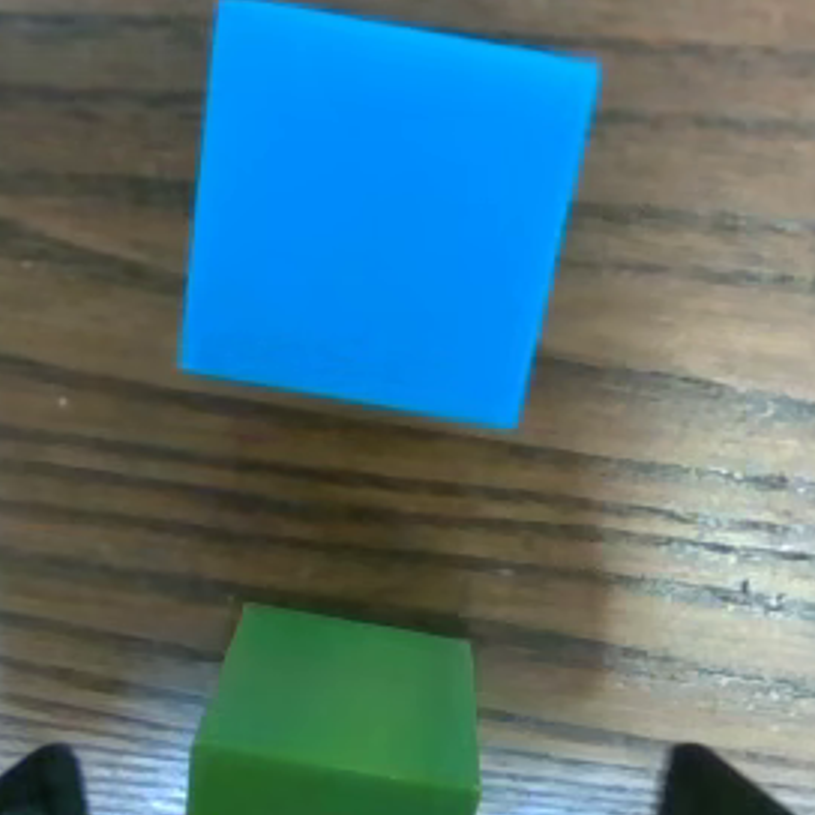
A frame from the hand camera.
estimated width of the blue cube at 394,133 (meters) ... 0.026
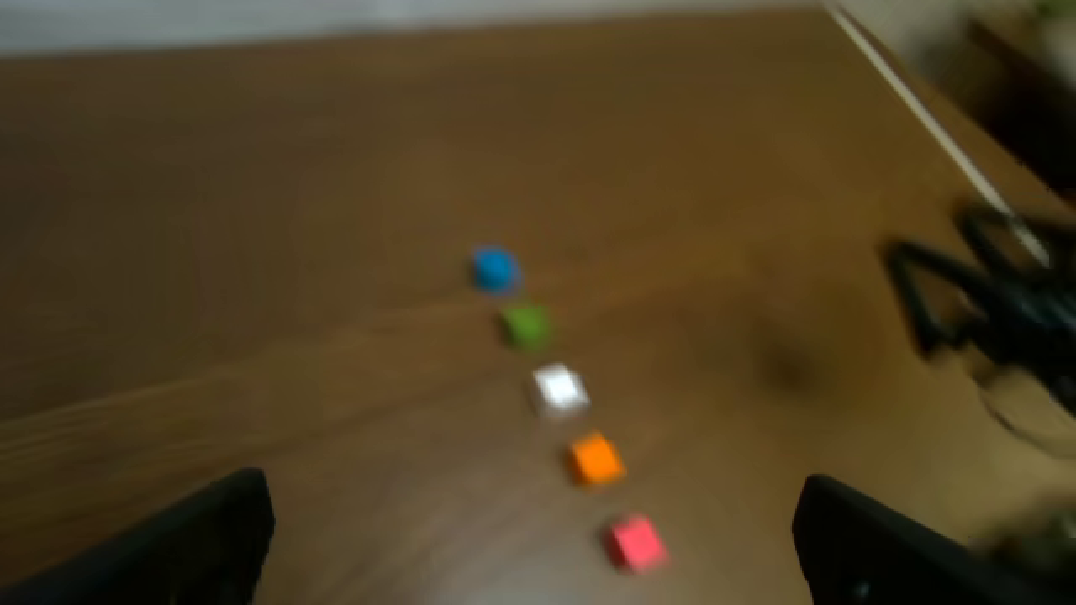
estimated width of the orange cube at 599,468 (meters) ... 0.034
